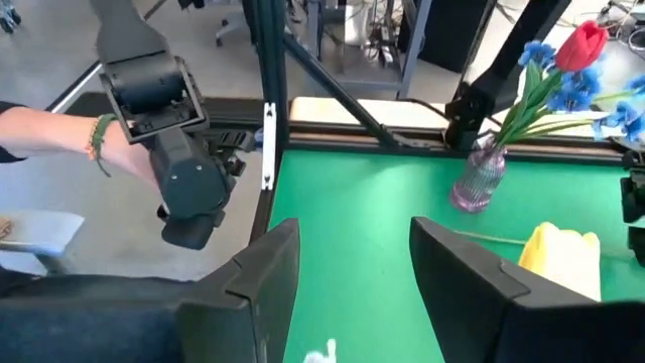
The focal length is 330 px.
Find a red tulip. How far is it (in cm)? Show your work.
Location: (578, 53)
Endpoints: (568, 37), (595, 59)
Apparent size = √((595 − 568)² + (59 − 37)²) = 35 px
Real size ≈ 3.2 cm
Distance from the camera = focal length × real size / apparent size = 330 × 3.2 / 35 = 30.2 cm
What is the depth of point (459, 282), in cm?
7.6
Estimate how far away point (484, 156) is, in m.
0.501
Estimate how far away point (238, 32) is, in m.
2.929
